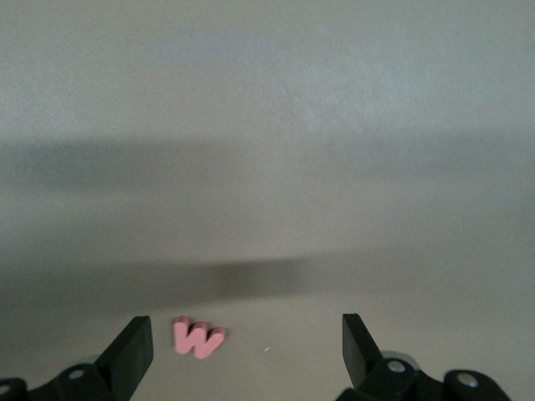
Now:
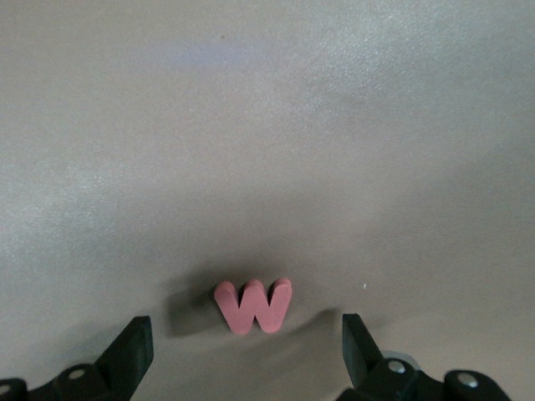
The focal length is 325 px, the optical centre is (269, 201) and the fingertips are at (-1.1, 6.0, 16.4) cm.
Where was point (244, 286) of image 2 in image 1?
[194, 324]
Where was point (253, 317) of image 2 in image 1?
[193, 346]
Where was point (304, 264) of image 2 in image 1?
[237, 324]
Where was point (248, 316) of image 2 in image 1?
[190, 344]
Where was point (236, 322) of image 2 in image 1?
[182, 345]
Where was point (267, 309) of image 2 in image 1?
[203, 344]
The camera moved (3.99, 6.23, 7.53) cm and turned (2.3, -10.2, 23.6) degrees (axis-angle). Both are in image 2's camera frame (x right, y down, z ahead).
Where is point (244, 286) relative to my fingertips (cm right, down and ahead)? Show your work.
Match in image 1: (194, 324)
Lens distortion: small
Corrected for the turn = (194, 324) rotated by (-2.3, 10.2, -23.6) degrees = (309, 346)
Parallax in x = 309 - 244 = 65 px
Pixels from centre = 309 - 269 = 40 px
Depth = (focal length * move right - pixels from centre * move ahead) / parallax = (325 * 3.99 - 40 * 7.53) / 65 = (1296.75 - 301.2) / 65 = 995.55 / 65 = 15.3 cm
Right of the camera = (x - centre x) * depth / focal length = (244 - 269) * 15.3 / 325 = -1.2 cm
Down from the camera = (y - centre y) * depth / focal length = (286 - 201) * 15.3 / 325 = 4.0 cm
Offset = (right, down, depth) - fingertips = (-1.2, 4.0, 15.3) - (-1.1, 6.0, 16.4) = (-0.1, -2.0, -1.1) cm
Would the fingertips close on that exact spot? no
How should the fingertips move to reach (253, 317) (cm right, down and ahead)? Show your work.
Match in image 1: (193, 346)
Lens distortion: small
Corrected for the turn = (193, 346) rotated by (-2.3, 10.2, -23.6) degrees = (317, 367)
Parallax in x = 317 - 253 = 64 px
Pixels from centre = 317 - 269 = 48 px
Depth = (focal length * move right - pixels from centre * move ahead) / parallax = (325 * 3.99 - 48 * 7.53) / 64 = (1296.75 - 361.44) / 64 = 935.31 / 64 = 14.6 cm
Right of the camera = (x - centre x) * depth / focal length = (253 - 269) * 14.6 / 325 = -0.7 cm
Down from the camera = (y - centre y) * depth / focal length = (317 - 201) * 14.6 / 325 = 5.2 cm
Offset = (right, down, depth) - fingertips = (-0.7, 5.2, 14.6) - (-1.1, 6.0, 16.4) = (0.4, -0.8, -1.8) cm
Would the fingertips close on that exact spot? yes
